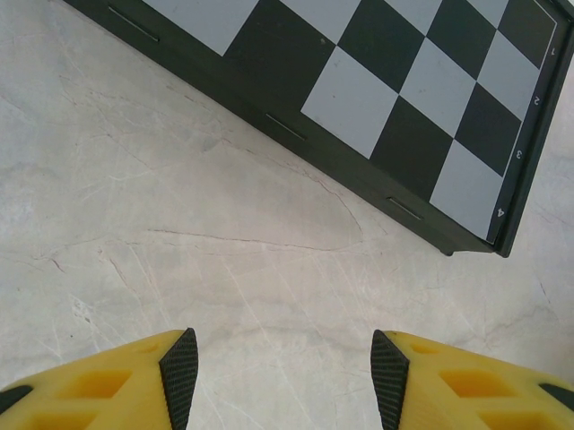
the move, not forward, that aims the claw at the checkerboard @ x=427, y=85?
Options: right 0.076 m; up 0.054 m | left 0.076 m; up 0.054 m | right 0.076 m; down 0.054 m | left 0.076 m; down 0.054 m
right 0.076 m; up 0.054 m
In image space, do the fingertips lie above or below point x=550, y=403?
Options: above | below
above
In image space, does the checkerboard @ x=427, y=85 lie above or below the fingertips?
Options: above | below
above
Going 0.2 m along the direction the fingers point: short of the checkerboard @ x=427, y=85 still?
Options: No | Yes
No
